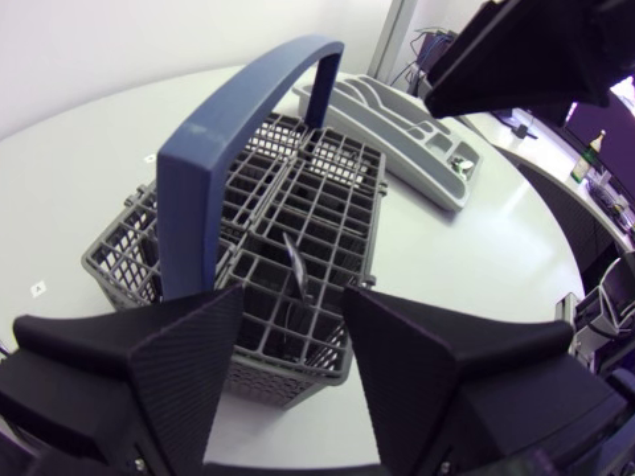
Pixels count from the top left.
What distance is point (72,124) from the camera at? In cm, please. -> 35.6
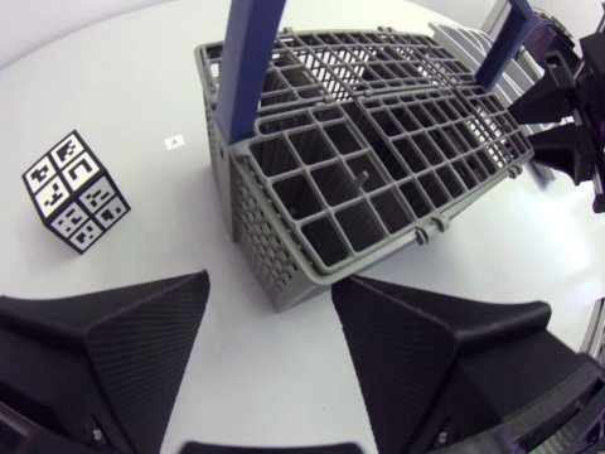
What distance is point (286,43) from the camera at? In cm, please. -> 15.2
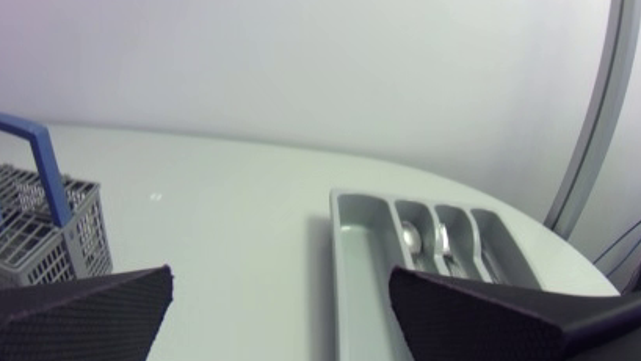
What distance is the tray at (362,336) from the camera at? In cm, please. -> 35.5
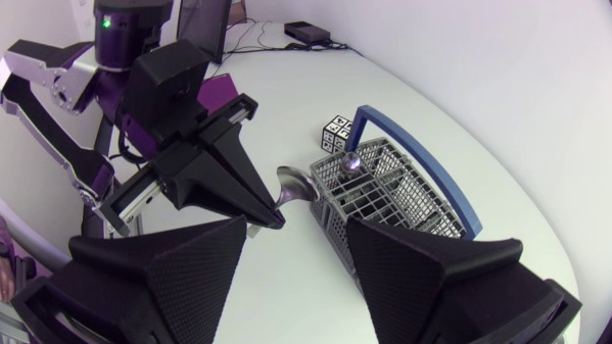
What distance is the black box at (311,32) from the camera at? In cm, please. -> 90.2
